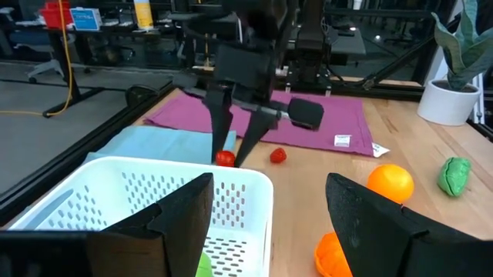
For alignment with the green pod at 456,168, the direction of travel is right.
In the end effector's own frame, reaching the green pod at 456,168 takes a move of 29.3 cm right, 10.7 cm down and 23.1 cm forward.
